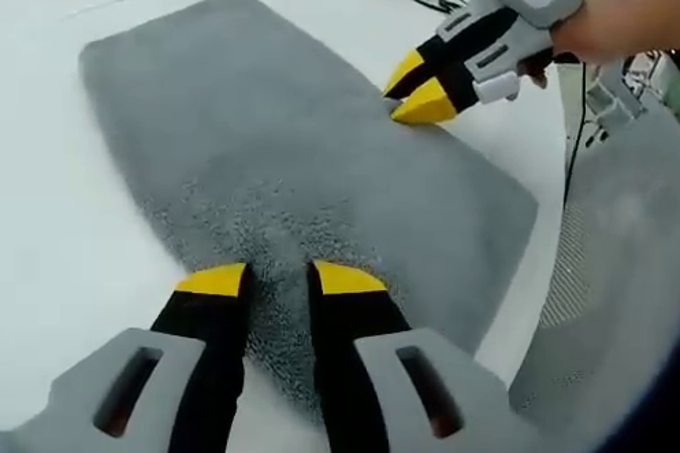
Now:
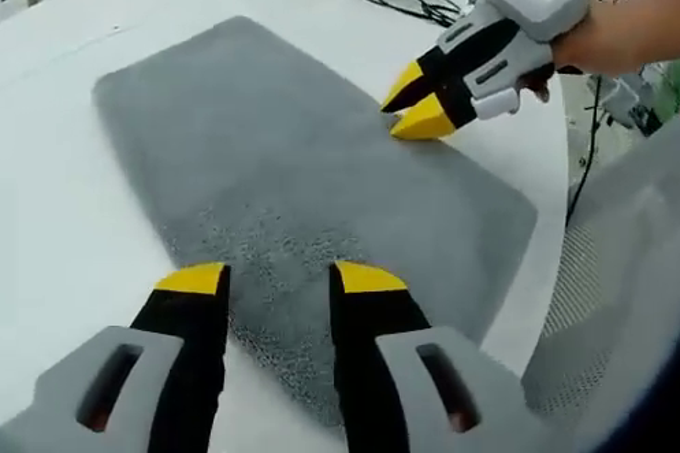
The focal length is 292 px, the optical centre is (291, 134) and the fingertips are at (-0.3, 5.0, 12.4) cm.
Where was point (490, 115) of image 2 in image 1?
[491, 100]
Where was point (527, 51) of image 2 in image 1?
[527, 36]
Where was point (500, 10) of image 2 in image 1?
out of view
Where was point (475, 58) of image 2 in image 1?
[476, 44]
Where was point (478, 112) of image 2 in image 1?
[479, 96]
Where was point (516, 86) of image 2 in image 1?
[516, 70]
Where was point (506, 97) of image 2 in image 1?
[507, 81]
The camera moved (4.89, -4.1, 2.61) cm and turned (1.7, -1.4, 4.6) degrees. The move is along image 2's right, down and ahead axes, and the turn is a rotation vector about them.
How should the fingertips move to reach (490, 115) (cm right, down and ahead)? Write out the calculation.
In image 1: (491, 100)
Lens distortion: too large to triangulate
Depth by eye ≈ 15.9 cm
Right of the camera ≈ 13.1 cm
Down from the camera ≈ -1.2 cm
Offset = (right, down, depth) - fingertips = (13.1, -1.2, 15.9) - (-0.3, 5.0, 12.4) = (13.4, -6.2, 3.5) cm
If I closed now, would that point be between the fingertips? no
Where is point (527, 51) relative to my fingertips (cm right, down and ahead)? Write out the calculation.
In image 1: (527, 36)
Lens distortion: too large to triangulate
Depth by eye ≈ 13.3 cm
Right of the camera ≈ 14.9 cm
Down from the camera ≈ -5.2 cm
Offset = (right, down, depth) - fingertips = (14.9, -5.2, 13.3) - (-0.3, 5.0, 12.4) = (15.2, -10.2, 0.9) cm
If I closed now, would that point be between the fingertips? no
